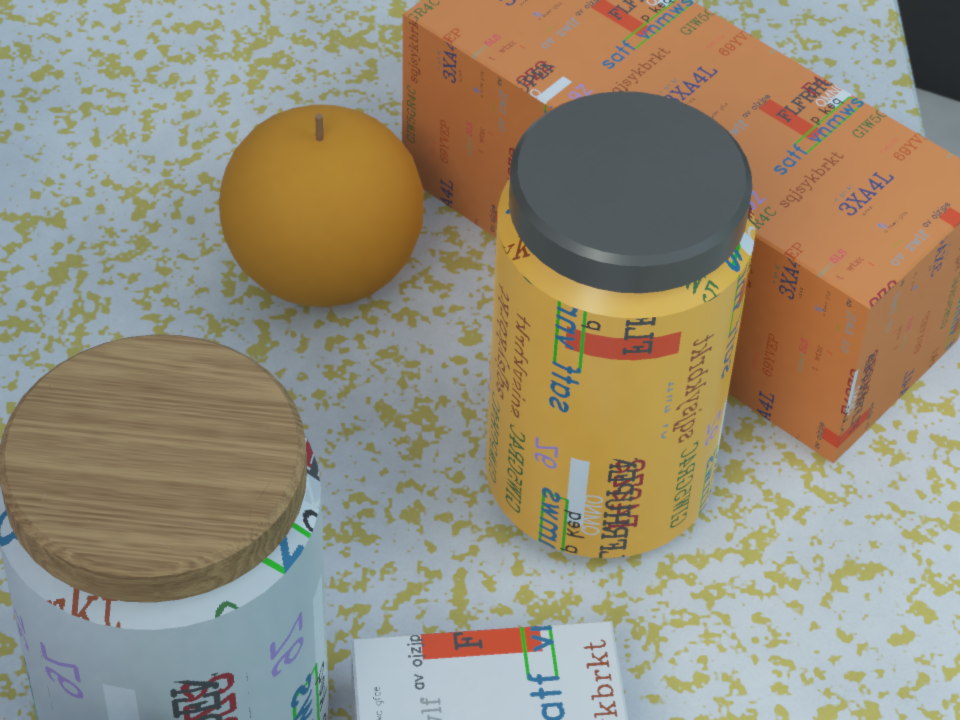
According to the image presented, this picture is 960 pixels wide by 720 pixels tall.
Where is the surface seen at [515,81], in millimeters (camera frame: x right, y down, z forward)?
(11, -90, 773)

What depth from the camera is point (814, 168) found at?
0.752 meters

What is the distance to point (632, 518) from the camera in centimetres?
72.8

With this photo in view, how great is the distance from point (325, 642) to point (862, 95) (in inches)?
13.09

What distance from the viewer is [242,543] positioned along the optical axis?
23.18 inches

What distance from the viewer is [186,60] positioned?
0.888 metres

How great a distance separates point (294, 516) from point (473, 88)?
229 millimetres

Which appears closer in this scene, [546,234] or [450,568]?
[546,234]

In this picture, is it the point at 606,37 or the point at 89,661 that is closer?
the point at 89,661

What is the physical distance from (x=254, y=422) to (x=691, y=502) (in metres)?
0.180

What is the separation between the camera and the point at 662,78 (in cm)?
77.6

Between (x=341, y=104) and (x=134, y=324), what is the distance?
12.6cm

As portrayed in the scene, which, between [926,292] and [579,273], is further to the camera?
[926,292]

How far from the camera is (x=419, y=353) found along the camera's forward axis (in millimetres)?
801

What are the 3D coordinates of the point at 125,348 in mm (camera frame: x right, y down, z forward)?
(-92, -3, 626)

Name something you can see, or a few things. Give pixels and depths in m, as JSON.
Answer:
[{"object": "box", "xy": [806, 144], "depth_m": 0.759}]

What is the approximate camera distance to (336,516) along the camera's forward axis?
75.7cm

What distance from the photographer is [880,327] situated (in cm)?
73.5
